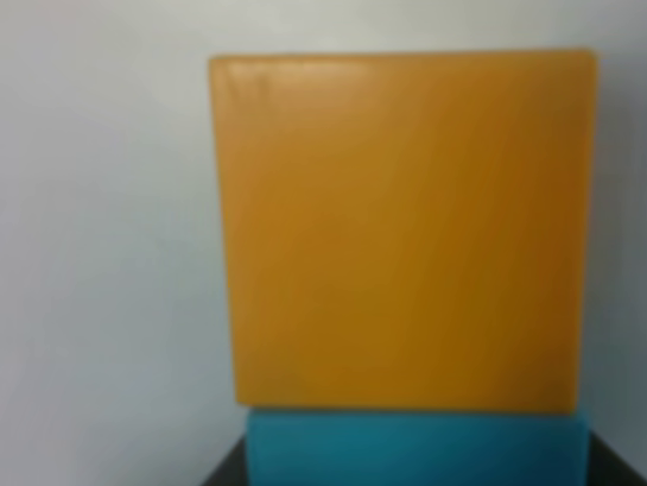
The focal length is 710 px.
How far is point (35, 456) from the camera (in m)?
0.13
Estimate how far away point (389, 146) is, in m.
0.08
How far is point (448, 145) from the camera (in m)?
0.08
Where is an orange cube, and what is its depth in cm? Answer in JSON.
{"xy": [405, 191], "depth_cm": 8.3}
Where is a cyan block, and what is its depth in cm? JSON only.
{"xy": [347, 483], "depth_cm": 9.3}
